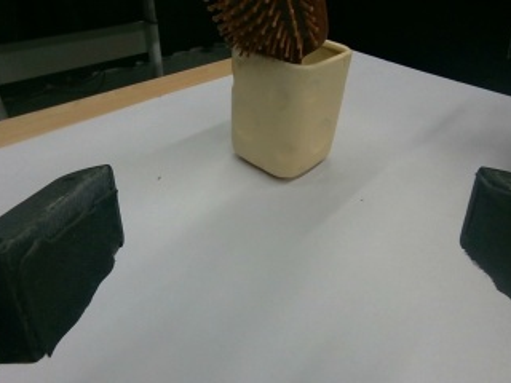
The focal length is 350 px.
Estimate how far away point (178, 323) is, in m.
0.21
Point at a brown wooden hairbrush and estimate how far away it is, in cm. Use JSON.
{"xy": [275, 27], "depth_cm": 24.4}
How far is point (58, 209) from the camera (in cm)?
6.6
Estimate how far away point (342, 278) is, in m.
0.24
